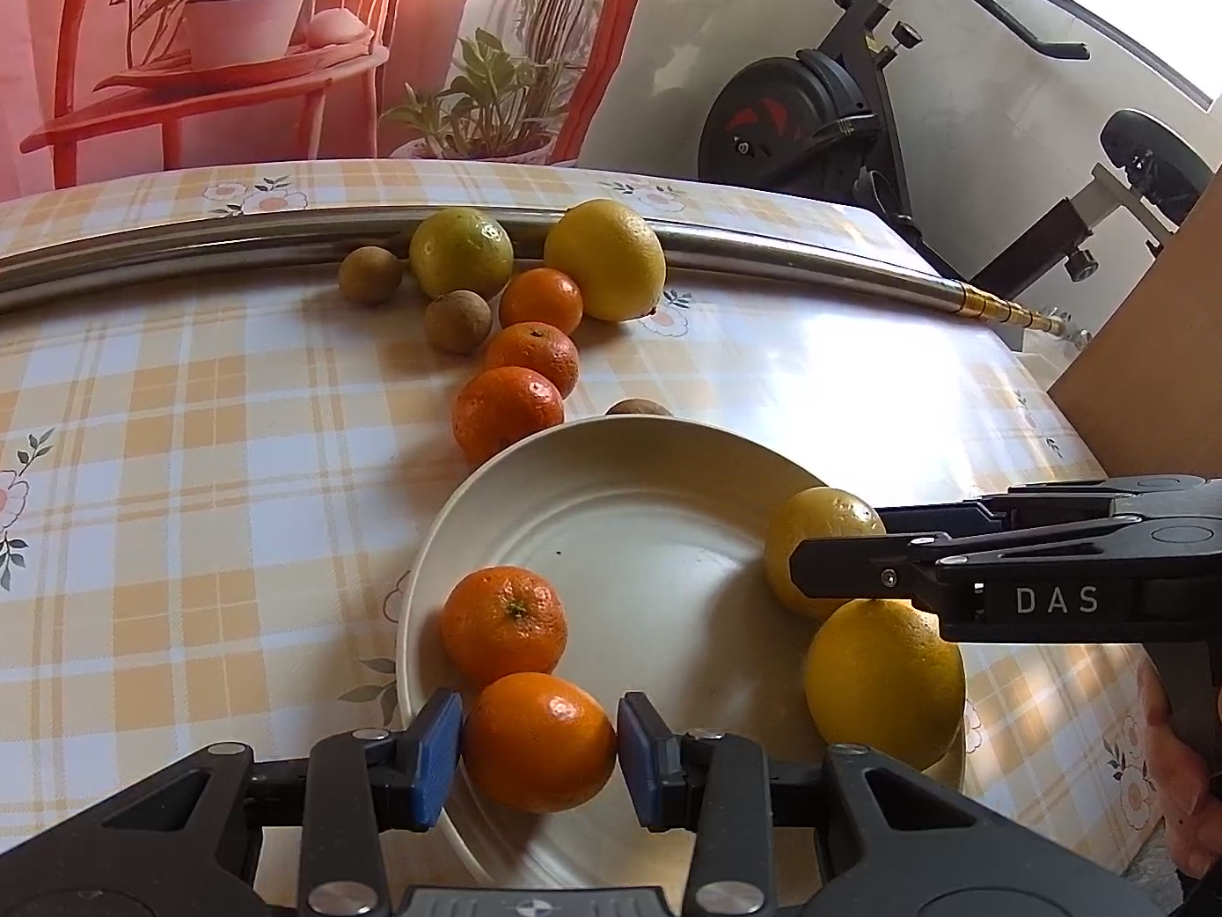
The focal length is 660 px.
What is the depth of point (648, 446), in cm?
23.9
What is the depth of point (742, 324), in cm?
34.4
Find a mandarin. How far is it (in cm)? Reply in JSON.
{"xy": [536, 742], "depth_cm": 13.2}
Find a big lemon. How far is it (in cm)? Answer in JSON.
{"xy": [882, 682], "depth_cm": 17.1}
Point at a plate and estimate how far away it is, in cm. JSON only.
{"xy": [643, 515], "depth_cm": 23.9}
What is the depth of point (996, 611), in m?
0.13
